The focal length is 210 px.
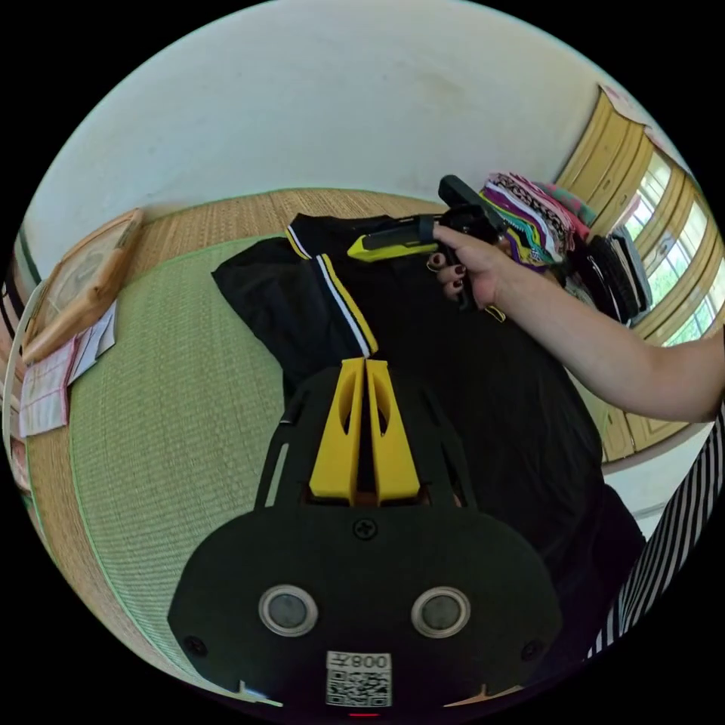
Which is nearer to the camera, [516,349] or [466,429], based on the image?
[466,429]

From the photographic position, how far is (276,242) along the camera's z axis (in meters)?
0.275

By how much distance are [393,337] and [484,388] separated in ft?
0.448

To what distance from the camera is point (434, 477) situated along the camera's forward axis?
0.209ft

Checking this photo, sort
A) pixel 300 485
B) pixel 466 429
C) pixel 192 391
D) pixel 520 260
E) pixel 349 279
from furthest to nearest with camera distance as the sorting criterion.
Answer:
pixel 520 260, pixel 349 279, pixel 466 429, pixel 192 391, pixel 300 485

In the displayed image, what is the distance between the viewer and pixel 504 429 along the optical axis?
230mm

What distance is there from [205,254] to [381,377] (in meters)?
0.350

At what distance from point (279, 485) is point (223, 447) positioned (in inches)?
5.61

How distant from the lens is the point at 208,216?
297 millimetres

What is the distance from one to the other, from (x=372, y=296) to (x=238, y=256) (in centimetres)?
20.4

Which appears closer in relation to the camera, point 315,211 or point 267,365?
point 267,365

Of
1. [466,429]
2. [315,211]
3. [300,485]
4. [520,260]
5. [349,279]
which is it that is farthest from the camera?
[520,260]

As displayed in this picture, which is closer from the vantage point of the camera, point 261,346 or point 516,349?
point 261,346

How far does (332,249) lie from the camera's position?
11.73 inches

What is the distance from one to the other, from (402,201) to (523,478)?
0.727 meters

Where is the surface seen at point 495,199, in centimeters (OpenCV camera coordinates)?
(43.9, -57.6, 49.9)

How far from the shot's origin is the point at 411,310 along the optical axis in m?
0.281

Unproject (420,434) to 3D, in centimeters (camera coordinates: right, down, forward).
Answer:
(2.1, 2.5, 7.8)

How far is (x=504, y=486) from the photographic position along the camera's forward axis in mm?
194

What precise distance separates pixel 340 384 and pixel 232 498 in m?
0.150

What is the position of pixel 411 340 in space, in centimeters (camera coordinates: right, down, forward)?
(5.7, -3.6, 25.8)

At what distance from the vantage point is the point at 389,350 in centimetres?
24.2

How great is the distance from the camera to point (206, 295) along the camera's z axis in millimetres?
219
